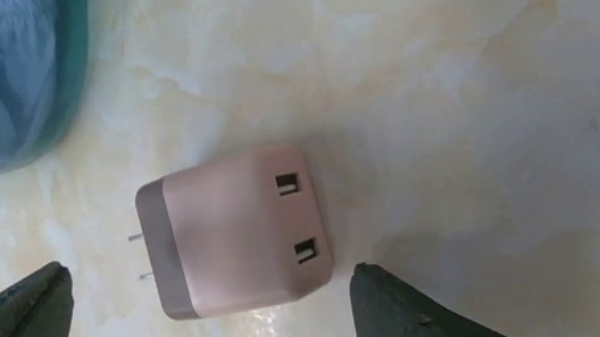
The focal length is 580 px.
Straight-line range from the fingertips to the plug located at (228, 214): 0.6 inches.
